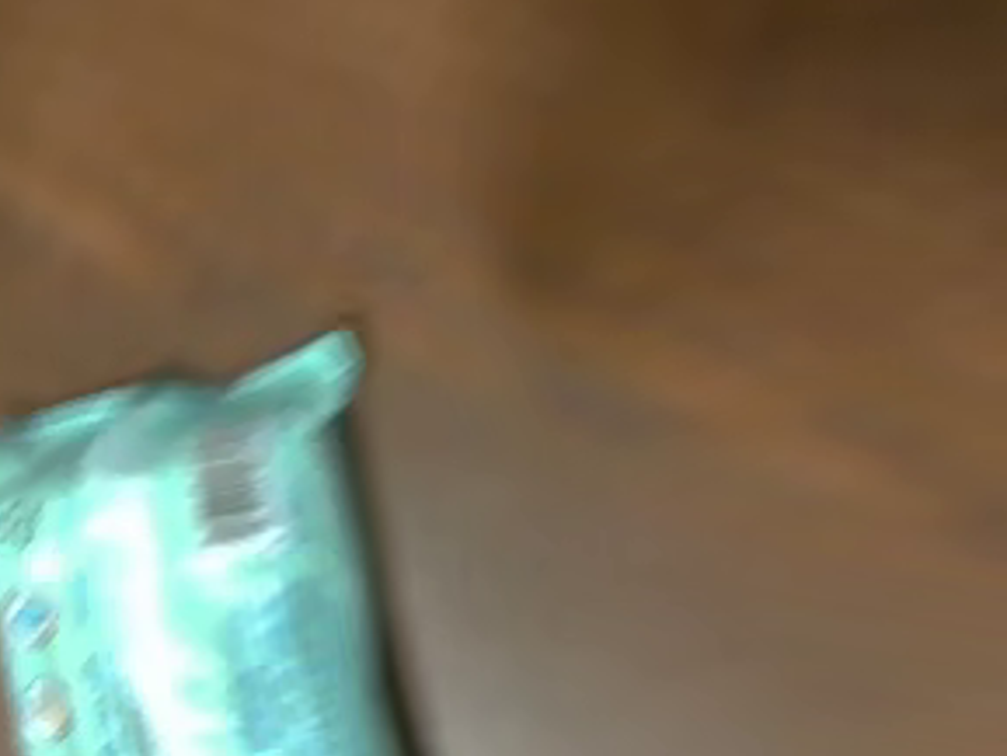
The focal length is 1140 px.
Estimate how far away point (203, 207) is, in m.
0.24
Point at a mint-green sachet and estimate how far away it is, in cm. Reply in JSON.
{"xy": [155, 499], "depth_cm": 23.5}
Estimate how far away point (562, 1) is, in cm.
22.2
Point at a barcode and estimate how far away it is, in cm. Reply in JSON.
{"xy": [235, 475], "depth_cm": 23.2}
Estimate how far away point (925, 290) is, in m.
0.22
